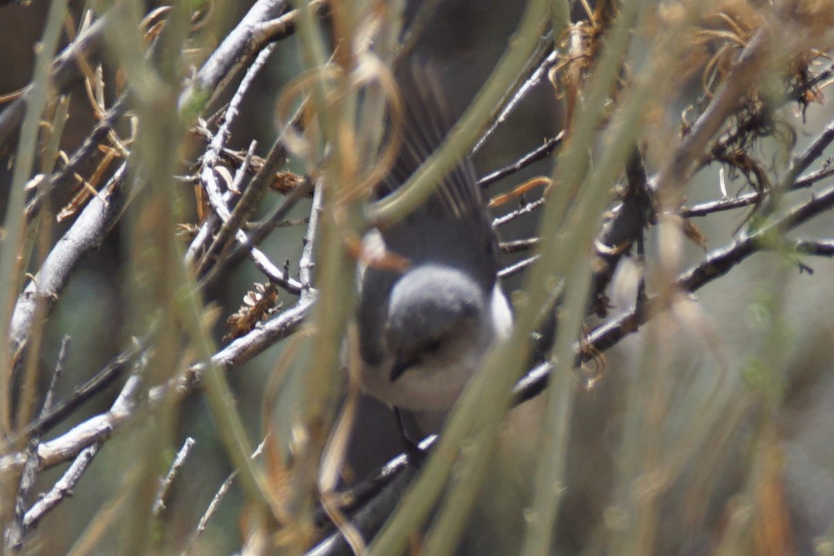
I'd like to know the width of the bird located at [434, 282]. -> About 2.2 cm across.
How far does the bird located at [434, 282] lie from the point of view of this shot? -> Maybe 24.7 cm.
